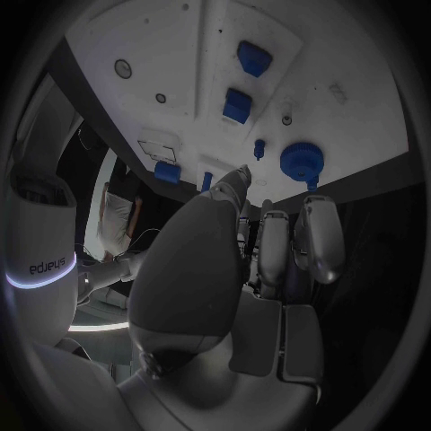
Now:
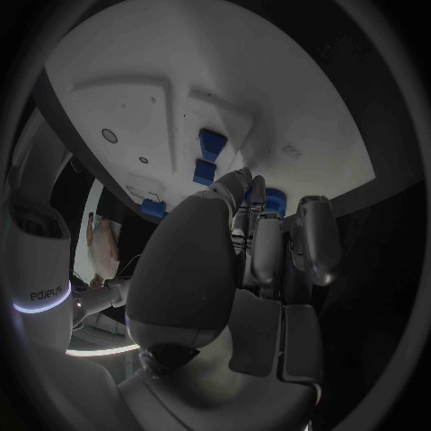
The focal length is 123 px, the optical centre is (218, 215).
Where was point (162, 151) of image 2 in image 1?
[186, 80]
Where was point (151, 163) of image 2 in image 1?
[169, 103]
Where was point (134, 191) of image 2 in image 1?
[146, 148]
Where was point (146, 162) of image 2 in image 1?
[164, 100]
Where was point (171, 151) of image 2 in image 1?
[196, 80]
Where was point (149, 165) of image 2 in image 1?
[167, 106]
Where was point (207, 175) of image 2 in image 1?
[243, 106]
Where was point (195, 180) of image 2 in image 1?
[226, 111]
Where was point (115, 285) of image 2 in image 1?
[124, 260]
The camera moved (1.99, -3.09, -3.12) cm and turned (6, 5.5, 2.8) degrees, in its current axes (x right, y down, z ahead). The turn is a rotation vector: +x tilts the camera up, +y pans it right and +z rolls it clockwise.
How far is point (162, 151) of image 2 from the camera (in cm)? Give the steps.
Match in image 1: (186, 80)
Lens distortion: too large to triangulate
Depth ≈ 12.1 cm
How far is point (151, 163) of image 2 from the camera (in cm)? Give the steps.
Match in image 1: (169, 103)
Lens distortion: too large to triangulate
Depth ≈ 14.4 cm
